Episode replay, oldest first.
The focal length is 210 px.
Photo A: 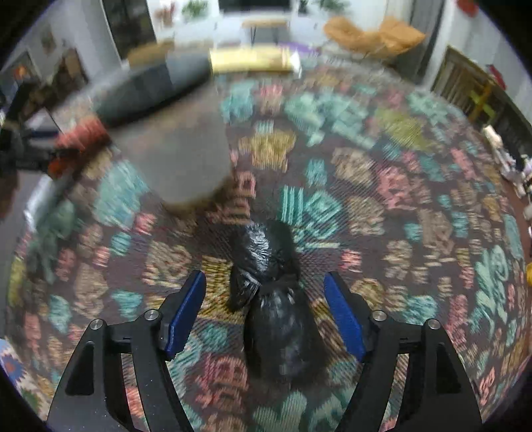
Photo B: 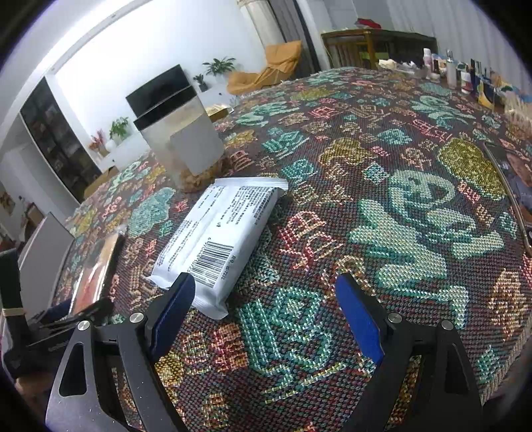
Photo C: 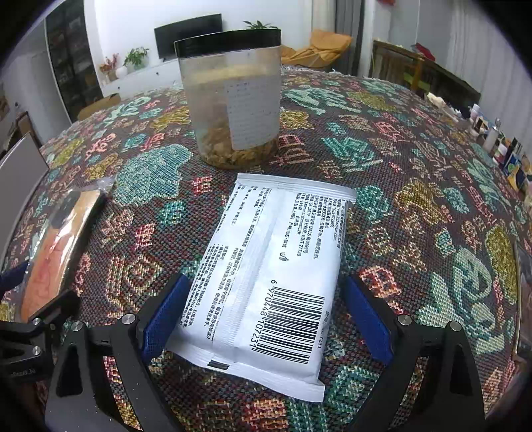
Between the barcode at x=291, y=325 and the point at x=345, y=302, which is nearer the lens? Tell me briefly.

Looks like the barcode at x=291, y=325.

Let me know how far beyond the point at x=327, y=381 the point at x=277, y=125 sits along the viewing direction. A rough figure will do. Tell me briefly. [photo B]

The point at x=277, y=125 sits 0.23 m further back.

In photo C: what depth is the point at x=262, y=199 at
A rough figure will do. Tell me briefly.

I'd say 0.12 m.

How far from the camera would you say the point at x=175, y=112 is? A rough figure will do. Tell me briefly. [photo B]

Its depth is about 0.18 m.

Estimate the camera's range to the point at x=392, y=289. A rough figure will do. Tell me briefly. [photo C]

0.11 m.

